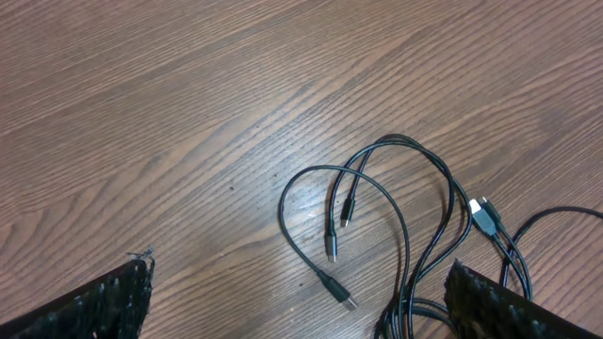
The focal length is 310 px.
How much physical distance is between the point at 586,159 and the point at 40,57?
63.4cm

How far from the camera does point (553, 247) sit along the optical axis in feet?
1.11

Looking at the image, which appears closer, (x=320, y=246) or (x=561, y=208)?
(x=320, y=246)

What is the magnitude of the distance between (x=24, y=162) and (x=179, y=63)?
18.5 centimetres

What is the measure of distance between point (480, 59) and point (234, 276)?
38.5 cm

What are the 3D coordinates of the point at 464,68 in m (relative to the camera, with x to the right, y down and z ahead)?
(0.198, -0.125, 0.373)

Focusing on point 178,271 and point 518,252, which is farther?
point 518,252

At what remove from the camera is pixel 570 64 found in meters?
0.39

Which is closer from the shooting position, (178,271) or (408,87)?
(178,271)

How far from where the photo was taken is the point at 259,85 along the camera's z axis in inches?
13.56

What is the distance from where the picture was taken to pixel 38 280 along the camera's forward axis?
287mm

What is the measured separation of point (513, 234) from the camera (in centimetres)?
33.8

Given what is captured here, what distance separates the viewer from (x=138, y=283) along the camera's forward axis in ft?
0.29

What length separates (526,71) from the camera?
38.0 cm

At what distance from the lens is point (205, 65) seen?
1.126ft

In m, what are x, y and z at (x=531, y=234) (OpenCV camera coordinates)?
(0.257, 0.072, 0.340)

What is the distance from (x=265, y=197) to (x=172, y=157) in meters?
0.10
